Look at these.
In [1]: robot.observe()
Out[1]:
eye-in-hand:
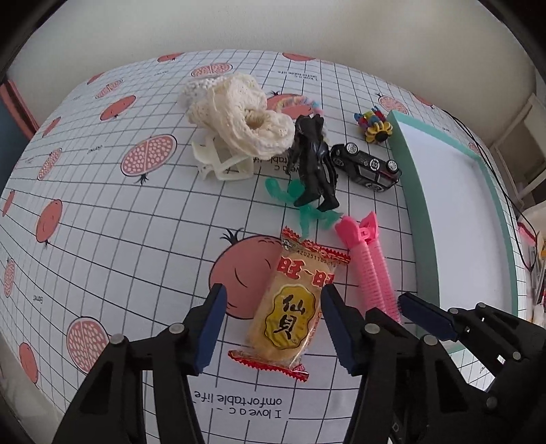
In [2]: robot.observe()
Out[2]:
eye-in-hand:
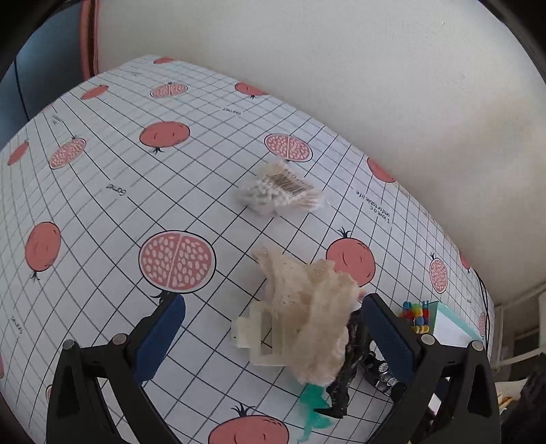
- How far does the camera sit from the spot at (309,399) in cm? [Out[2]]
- Maybe 14.2 cm.
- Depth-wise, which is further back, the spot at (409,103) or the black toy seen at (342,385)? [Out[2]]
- The more distant is the spot at (409,103).
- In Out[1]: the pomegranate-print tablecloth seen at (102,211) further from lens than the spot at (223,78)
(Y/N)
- N
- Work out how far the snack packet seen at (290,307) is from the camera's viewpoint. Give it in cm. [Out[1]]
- Close to 12.5 cm.
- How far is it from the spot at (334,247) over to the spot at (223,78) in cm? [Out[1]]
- About 24.3 cm apart.
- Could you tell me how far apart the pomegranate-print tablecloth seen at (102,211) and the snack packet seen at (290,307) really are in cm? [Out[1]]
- The distance is about 20.4 cm.
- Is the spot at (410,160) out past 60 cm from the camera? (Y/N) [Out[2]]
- N
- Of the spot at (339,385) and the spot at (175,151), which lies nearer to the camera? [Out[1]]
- The closer one is the spot at (339,385).
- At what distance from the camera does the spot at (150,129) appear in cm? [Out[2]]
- 22.8 cm.
